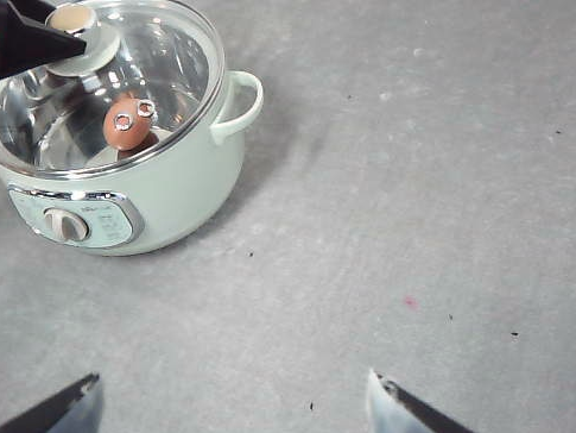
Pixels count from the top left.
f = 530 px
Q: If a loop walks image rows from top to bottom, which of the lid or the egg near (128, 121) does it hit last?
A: the egg
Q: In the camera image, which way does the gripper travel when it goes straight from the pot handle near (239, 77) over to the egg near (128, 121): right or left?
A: left
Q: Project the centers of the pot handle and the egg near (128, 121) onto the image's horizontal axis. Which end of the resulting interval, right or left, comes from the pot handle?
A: right
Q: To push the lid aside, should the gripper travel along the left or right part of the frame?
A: left
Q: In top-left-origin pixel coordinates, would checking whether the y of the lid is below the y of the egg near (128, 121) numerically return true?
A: yes
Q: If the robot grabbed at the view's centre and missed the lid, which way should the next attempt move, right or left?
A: left
